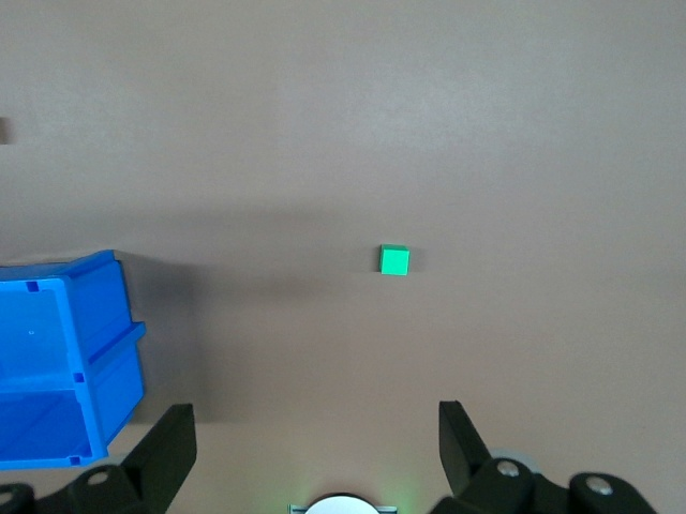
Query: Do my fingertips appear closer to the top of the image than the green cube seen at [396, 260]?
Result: No.
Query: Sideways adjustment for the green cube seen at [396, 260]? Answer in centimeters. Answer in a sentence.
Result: The TCP must translate sideways to align with the green cube seen at [396, 260], by 8.3cm right.
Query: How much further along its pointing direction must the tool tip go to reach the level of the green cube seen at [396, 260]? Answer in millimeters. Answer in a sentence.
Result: The gripper's remaining advance to be level with the green cube seen at [396, 260] is 403mm.
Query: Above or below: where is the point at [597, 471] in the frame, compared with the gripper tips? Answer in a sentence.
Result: The point at [597, 471] appears below the gripper tips in the frame.
